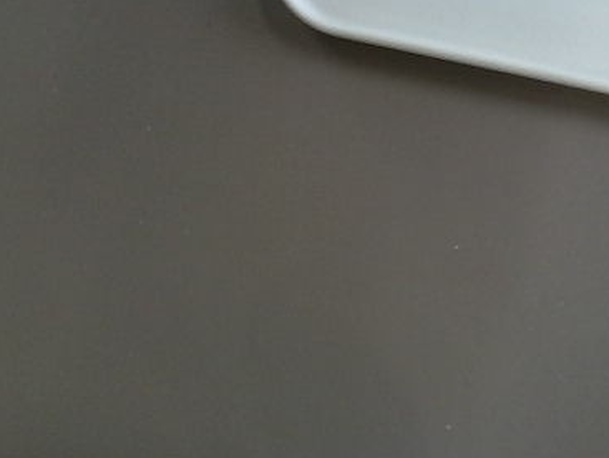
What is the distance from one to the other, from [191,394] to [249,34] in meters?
0.149

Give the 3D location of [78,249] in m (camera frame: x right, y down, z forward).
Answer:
(-0.092, 0.008, 0.323)

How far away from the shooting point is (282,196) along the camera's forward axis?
31.4cm

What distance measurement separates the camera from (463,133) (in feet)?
1.004

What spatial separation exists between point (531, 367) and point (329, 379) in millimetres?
79

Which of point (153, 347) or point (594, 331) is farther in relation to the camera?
point (153, 347)

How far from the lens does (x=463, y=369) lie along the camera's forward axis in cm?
29.7

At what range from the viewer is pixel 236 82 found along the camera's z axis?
12.65 inches

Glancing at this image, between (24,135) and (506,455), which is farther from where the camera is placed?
(24,135)

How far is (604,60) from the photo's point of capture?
11.77 inches

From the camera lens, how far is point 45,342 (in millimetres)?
321

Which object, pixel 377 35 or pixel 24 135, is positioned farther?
pixel 24 135

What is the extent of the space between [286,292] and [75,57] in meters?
0.135

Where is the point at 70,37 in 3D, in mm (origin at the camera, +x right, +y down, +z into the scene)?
(-99, -82, 333)

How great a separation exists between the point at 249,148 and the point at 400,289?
8.5 centimetres

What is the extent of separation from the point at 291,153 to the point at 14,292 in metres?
0.126

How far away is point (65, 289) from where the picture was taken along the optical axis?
322 mm

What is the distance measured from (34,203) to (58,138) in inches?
1.13

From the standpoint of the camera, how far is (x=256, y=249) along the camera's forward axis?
12.32 inches

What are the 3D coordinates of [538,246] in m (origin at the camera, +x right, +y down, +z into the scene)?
(0.092, 0.007, 0.297)

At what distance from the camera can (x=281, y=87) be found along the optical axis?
0.318m
